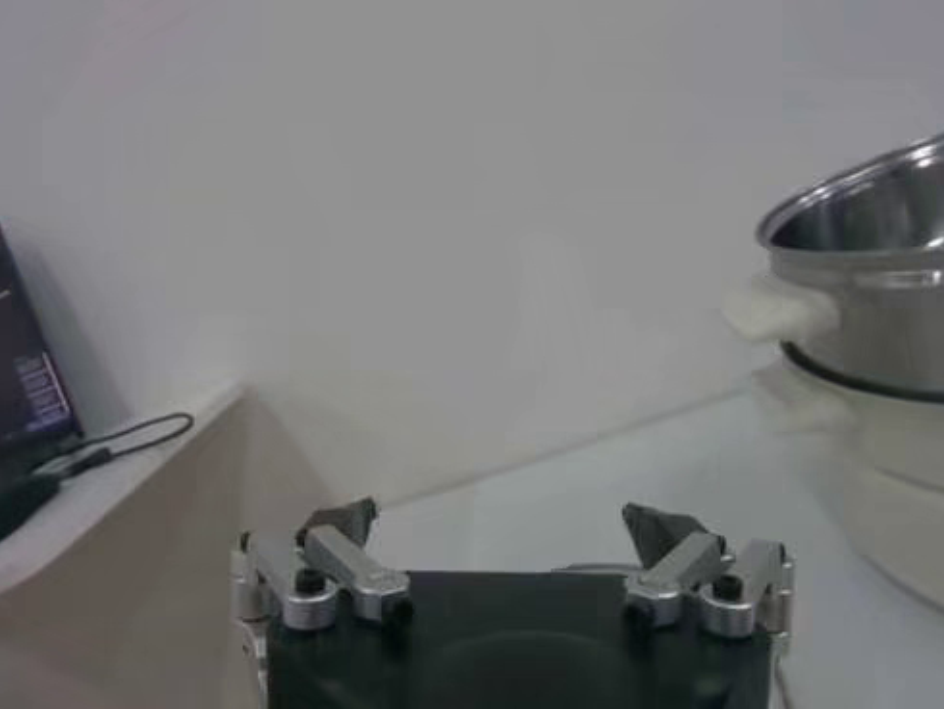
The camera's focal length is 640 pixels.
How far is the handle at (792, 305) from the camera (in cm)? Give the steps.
Physical size ≈ 6.1 cm
Endpoints: (723, 309), (834, 304)
Apparent size = √((834 − 723)² + (309 − 304)²) = 111 px
Depth = focal length × physical size / apparent size = 640 × 6.1 / 111 = 35.2 cm
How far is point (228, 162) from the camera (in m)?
0.652
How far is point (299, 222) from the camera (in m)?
0.663
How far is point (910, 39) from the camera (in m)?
0.564
